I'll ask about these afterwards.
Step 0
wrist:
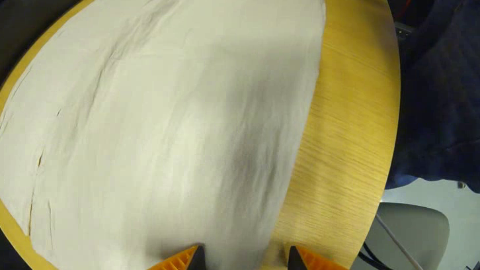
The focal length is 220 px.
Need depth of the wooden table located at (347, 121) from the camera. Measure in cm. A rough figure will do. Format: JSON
{"answer_cm": 16}

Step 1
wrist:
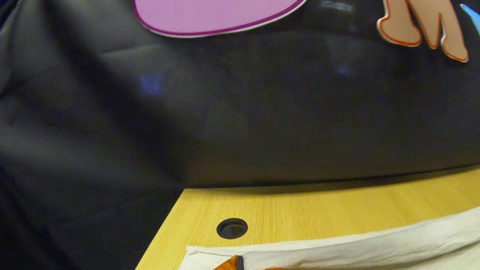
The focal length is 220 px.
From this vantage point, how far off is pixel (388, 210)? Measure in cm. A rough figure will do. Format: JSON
{"answer_cm": 30}

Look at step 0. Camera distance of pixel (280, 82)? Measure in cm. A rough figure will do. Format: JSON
{"answer_cm": 17}

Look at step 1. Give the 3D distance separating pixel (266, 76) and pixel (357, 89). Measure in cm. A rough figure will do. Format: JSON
{"answer_cm": 14}

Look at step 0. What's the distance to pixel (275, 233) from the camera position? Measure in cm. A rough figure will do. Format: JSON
{"answer_cm": 14}

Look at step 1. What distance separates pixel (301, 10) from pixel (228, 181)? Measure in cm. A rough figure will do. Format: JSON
{"answer_cm": 35}

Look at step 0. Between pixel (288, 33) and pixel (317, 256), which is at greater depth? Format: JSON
{"answer": "pixel (288, 33)"}

